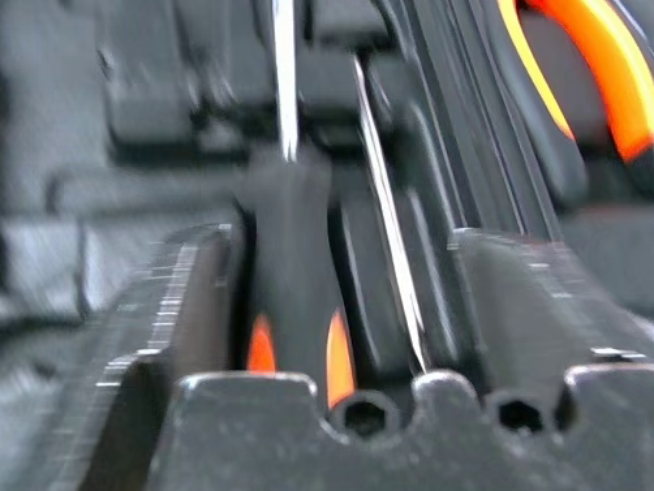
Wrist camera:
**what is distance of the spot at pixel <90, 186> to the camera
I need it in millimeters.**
Approximately 126 mm

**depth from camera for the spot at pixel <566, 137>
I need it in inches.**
Approximately 5.4 in

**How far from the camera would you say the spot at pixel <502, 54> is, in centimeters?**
Approximately 14.5 cm

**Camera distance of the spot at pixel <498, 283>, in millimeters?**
Approximately 94 mm

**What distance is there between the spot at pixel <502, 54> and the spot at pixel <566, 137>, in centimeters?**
Approximately 3.0 cm

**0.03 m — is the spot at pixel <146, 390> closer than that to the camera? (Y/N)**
N

